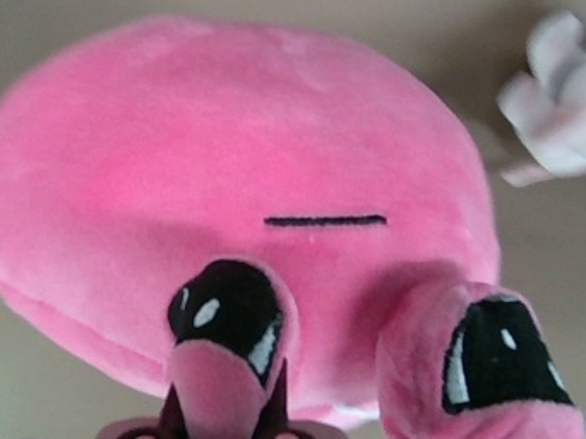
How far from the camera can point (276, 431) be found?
0.12 meters

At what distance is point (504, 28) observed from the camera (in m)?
0.52

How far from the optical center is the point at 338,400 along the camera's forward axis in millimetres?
186

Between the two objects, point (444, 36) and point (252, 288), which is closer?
point (252, 288)

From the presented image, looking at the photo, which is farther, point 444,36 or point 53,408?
point 53,408

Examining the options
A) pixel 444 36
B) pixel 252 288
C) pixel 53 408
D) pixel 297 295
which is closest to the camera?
pixel 252 288

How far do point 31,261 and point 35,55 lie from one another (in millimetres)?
372

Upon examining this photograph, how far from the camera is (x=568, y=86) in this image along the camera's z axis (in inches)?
17.18

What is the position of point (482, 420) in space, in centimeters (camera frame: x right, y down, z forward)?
(4.1, 4.3, 14.9)

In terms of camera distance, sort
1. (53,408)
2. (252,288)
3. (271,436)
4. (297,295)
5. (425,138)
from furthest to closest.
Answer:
(53,408) → (425,138) → (297,295) → (252,288) → (271,436)

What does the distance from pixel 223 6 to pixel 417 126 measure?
0.34 metres

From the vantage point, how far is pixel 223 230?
18.0 cm

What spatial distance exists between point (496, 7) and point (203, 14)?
0.746 feet

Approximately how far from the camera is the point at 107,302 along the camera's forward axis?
0.18m

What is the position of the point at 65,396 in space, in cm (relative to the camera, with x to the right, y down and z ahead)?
(-22.3, 17.3, 65.8)

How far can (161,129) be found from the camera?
0.19m

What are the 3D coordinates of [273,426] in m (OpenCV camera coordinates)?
(-0.004, 0.039, 0.129)

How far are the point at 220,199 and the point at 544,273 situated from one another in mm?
512

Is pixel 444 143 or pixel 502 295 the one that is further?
pixel 444 143

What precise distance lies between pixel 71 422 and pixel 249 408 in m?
0.61

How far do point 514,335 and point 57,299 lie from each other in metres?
0.12

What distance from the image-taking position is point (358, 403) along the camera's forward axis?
186mm

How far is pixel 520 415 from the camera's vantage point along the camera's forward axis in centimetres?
14.8
